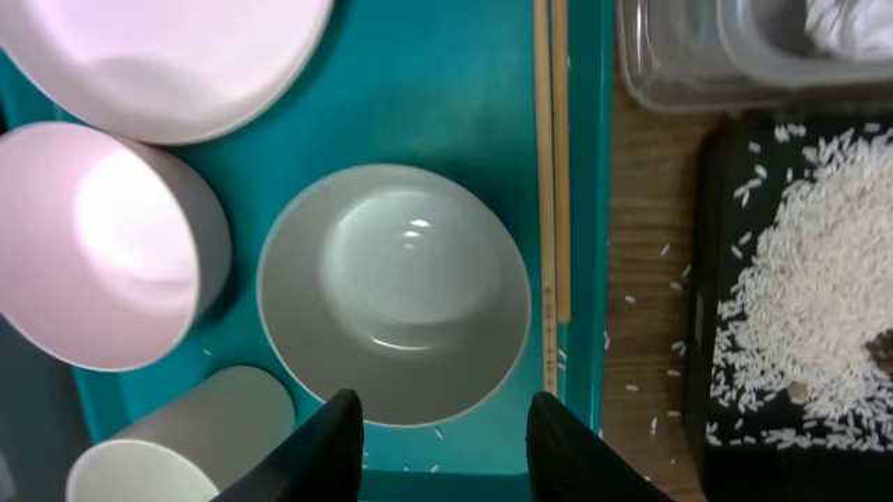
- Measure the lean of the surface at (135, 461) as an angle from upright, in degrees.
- 81 degrees
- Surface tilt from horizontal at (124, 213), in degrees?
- 19 degrees
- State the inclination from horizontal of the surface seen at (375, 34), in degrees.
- 4 degrees
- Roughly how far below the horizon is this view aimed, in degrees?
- 72 degrees
